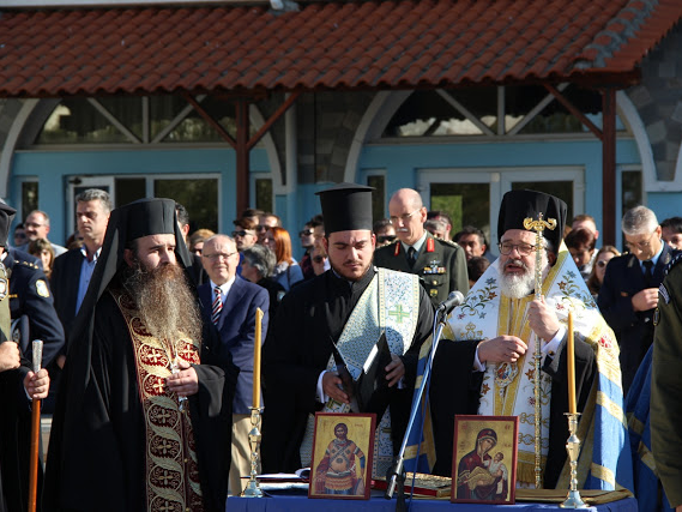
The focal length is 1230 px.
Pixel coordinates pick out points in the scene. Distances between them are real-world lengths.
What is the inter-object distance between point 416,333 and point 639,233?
293 centimetres

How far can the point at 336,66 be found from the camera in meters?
13.2

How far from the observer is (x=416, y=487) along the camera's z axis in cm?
475

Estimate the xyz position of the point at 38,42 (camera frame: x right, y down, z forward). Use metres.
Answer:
(-3.67, -2.59, 14.86)

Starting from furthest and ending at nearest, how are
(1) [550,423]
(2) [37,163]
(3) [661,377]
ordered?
(2) [37,163]
(1) [550,423]
(3) [661,377]

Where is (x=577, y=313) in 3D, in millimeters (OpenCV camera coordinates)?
(1022, 249, 5315)

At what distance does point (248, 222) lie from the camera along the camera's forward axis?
1103 cm

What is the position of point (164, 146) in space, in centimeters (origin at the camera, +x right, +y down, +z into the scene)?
(-228, -141, 1586)

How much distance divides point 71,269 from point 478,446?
4.89 metres

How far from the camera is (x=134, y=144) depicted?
15983 mm

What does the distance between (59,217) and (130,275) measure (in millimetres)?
10824

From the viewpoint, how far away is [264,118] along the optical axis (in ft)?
51.0

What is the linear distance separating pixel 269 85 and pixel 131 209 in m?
7.62

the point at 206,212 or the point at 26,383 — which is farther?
the point at 206,212

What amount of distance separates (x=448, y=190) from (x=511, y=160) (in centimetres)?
87

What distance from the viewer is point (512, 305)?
5595 millimetres

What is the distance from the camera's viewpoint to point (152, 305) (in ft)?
18.5

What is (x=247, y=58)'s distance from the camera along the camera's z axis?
1371 cm

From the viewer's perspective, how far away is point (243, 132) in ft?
45.0

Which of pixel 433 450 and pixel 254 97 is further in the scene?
pixel 254 97

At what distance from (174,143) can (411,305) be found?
10452 mm

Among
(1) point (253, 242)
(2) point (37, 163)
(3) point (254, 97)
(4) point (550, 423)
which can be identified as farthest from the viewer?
(2) point (37, 163)

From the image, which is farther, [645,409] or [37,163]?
[37,163]
